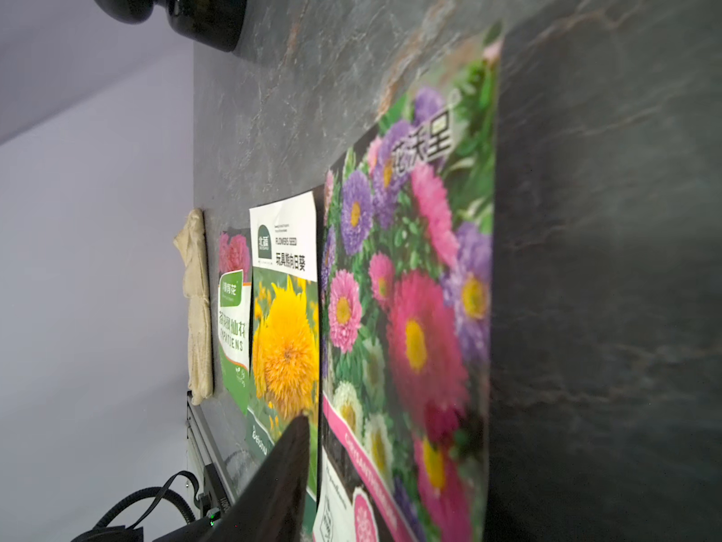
Relative to the camera, point (18, 459) sits at a depth of 0.460 m.
Of point (364, 332) and point (69, 503), the one farther from the camera is point (69, 503).
Point (710, 262) is at a depth of 0.050 m.
The camera is separated from point (244, 443) by 0.278 m.
The camera sees point (322, 454) at a depth of 0.155 m.
The actual distance between point (364, 332) and point (321, 144) is close to 0.095 m.
distance from point (710, 262) to point (69, 503) is roughly 0.765 m
